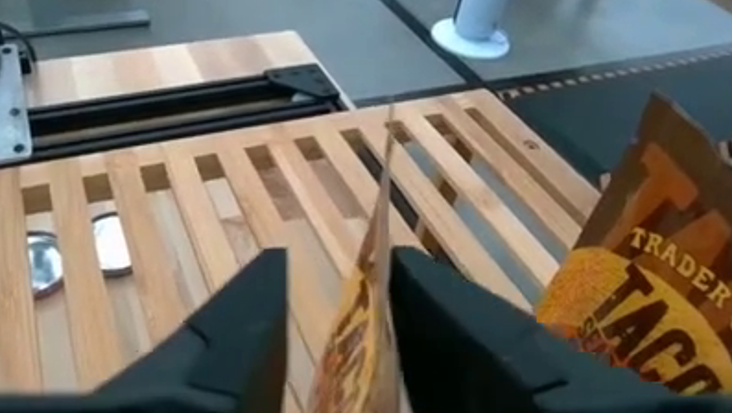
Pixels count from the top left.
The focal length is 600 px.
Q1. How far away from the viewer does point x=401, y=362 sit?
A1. 10.0 centimetres

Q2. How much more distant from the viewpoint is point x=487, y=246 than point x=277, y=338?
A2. 21.0 centimetres

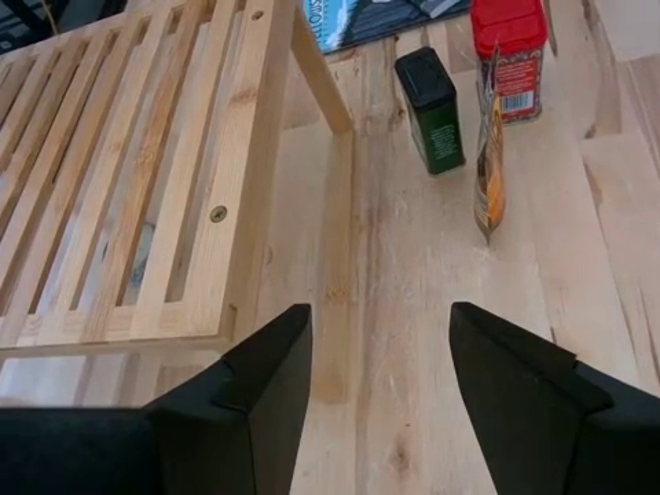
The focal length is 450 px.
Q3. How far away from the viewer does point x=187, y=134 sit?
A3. 24.7 centimetres

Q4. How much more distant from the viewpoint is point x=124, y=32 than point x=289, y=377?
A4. 23.7 centimetres

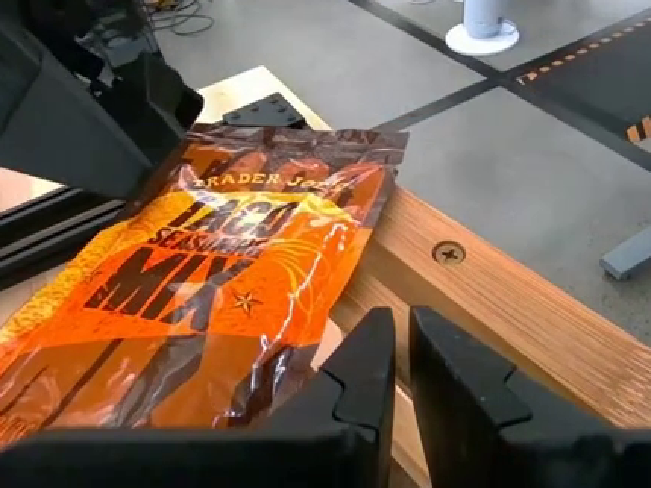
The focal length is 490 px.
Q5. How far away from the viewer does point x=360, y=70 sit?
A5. 200.1 centimetres

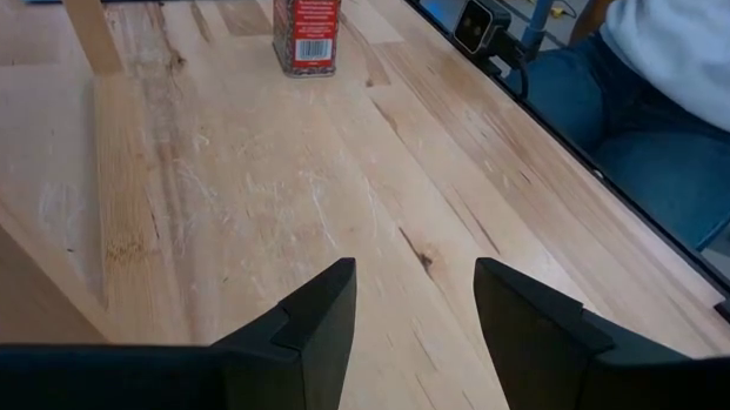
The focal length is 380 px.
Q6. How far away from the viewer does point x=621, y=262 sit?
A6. 26.8 centimetres

